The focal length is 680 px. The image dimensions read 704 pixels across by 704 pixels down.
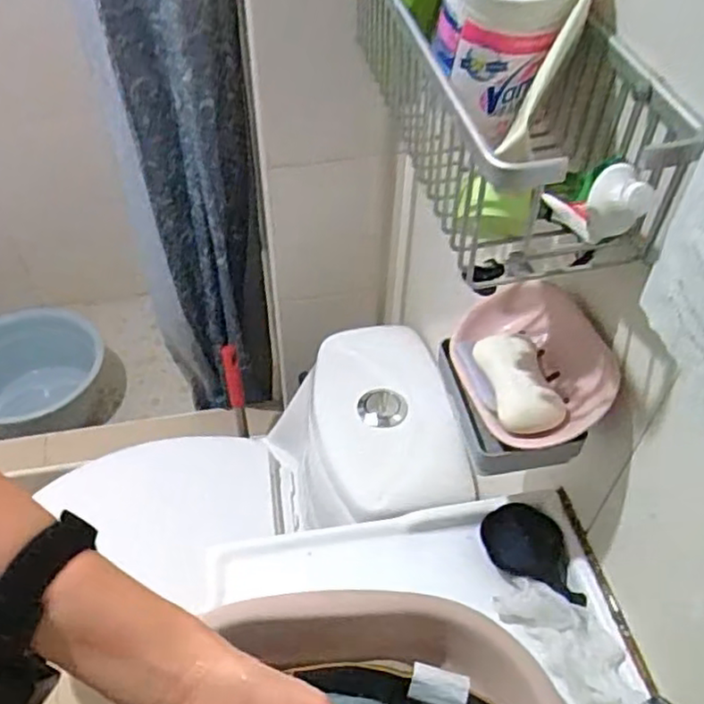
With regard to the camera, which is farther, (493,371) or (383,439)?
(383,439)

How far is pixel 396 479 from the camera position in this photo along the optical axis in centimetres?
90.1

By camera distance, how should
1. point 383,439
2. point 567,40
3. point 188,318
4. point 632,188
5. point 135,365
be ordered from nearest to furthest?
point 632,188, point 567,40, point 383,439, point 188,318, point 135,365

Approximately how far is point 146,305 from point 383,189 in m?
1.174

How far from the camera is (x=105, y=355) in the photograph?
2068mm

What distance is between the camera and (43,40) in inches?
65.78

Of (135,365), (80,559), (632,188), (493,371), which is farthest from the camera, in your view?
(135,365)

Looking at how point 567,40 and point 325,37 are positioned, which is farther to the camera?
point 325,37

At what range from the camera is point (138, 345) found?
206.4 centimetres

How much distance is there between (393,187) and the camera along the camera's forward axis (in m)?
1.083

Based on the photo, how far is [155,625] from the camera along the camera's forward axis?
1.080ft

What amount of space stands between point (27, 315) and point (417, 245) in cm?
132.0

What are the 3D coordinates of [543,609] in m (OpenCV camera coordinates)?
(0.155, 0.209, 0.544)

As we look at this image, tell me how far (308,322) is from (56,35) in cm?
93.2

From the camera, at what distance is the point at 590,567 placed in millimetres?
568

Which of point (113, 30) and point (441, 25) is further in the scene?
point (113, 30)

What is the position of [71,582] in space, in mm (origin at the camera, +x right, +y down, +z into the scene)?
(-138, 113, 317)

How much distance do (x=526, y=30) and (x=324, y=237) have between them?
2.519 ft

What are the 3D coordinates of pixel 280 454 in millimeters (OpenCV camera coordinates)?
(-129, 186, 1216)

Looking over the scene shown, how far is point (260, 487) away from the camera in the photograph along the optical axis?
3.918ft

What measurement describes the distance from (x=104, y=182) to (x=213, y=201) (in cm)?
107.9

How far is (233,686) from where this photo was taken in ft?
1.024

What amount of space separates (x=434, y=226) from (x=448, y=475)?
1.393 feet
